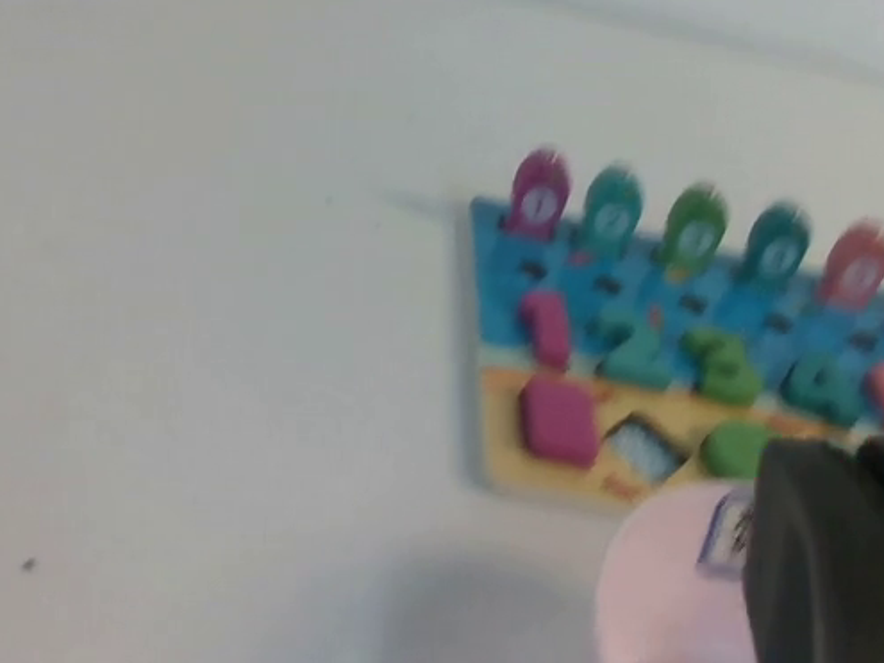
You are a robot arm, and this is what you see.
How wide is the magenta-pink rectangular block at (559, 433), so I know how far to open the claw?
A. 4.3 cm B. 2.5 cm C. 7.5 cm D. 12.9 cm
B
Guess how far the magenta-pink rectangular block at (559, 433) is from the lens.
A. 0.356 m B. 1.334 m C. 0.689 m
A
